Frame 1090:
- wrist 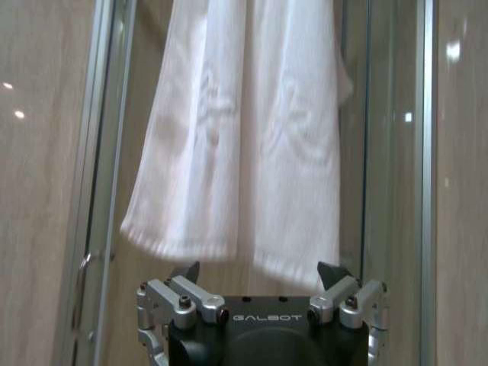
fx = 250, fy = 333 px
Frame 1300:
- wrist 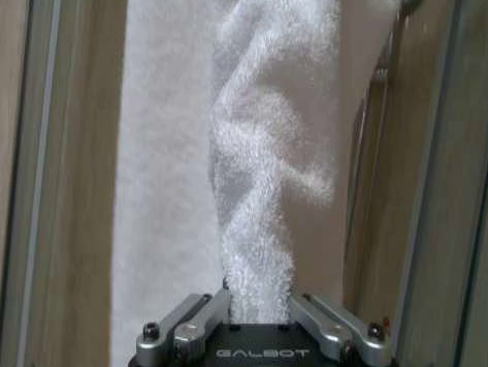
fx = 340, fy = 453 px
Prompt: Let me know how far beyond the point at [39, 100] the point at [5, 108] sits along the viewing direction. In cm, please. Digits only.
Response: 13.5

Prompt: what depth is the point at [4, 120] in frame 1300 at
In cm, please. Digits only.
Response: 48.7

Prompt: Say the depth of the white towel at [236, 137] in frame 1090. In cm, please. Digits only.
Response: 34.1

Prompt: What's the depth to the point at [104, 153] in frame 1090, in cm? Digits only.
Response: 59.2

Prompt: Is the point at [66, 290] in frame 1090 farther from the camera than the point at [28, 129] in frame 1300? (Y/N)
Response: Y.

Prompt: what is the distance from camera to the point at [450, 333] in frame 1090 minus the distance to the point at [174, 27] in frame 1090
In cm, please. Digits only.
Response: 23.5

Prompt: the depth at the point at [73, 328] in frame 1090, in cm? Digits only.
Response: 51.7

